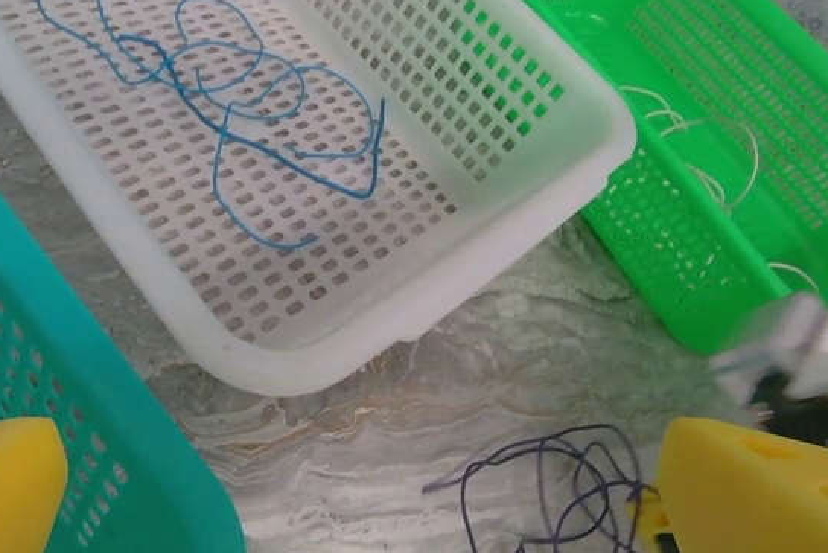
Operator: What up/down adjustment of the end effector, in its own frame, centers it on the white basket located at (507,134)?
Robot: 3.1 cm down
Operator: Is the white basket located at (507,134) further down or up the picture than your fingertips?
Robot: up
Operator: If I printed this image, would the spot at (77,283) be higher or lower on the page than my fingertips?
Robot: higher
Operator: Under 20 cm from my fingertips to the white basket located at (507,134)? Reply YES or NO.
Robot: NO
